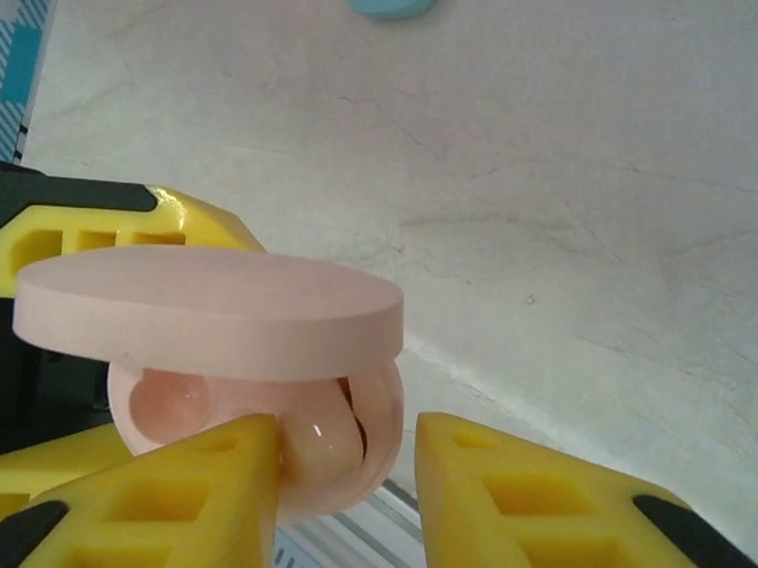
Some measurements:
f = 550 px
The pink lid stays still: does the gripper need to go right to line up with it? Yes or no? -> No.
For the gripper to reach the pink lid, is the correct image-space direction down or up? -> up
